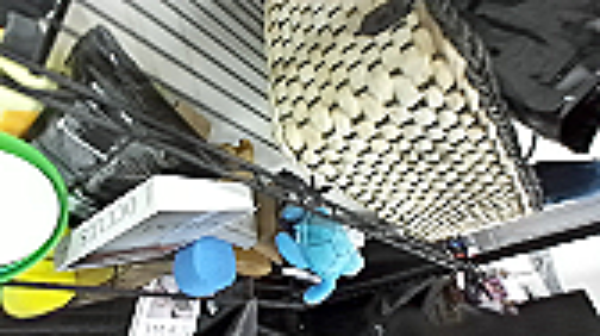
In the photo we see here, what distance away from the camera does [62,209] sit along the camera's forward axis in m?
0.42

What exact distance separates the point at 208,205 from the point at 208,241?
241mm

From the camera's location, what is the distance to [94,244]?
1.401ft

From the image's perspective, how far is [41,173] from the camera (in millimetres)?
420

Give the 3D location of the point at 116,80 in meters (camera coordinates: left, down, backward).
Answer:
(0.242, -0.130, -0.428)

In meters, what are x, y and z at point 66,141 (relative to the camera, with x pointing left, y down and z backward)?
(0.320, -0.050, -0.443)

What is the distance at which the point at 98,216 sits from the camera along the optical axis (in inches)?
16.88

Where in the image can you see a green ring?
(55, 201)

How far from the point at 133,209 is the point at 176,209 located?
5.5 centimetres

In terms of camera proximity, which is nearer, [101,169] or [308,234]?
[101,169]

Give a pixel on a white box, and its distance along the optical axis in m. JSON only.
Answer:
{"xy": [155, 216], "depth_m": 0.380}

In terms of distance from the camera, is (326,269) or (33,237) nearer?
(33,237)

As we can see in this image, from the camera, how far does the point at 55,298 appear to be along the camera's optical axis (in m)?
0.67

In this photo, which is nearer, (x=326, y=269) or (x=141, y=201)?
(x=141, y=201)

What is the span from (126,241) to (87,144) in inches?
5.80

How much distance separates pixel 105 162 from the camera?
1.465 ft

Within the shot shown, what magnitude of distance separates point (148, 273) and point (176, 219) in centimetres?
36.9

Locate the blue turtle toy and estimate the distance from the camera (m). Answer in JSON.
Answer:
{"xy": [319, 255], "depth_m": 0.653}

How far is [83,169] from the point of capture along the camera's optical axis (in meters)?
0.47

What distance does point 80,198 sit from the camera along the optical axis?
1.551 feet
